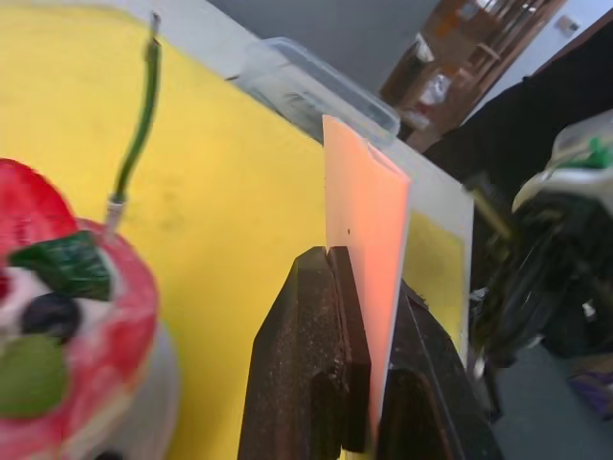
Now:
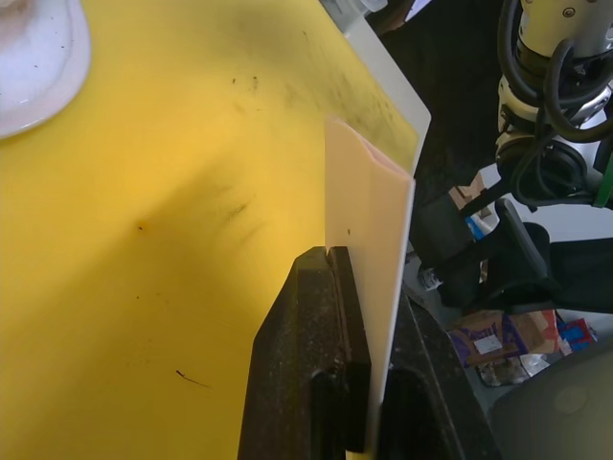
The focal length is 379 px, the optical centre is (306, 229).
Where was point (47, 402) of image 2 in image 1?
out of view
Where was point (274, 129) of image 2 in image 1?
hidden
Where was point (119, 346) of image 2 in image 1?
out of view
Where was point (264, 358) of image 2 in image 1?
on the gripper
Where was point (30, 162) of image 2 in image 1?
out of view
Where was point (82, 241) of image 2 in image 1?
out of view
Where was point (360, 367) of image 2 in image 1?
on the gripper
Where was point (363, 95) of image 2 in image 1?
hidden
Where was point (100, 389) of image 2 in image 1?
out of view
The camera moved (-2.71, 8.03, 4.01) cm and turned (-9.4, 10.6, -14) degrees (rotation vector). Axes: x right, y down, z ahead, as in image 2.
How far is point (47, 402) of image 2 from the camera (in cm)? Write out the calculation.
Same point in image 1: out of view, so can't triangulate
Depth by eye ≈ 8.9 cm
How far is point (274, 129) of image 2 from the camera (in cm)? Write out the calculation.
Same point in image 1: hidden, so can't triangulate
Depth by eye ≈ 21.9 cm
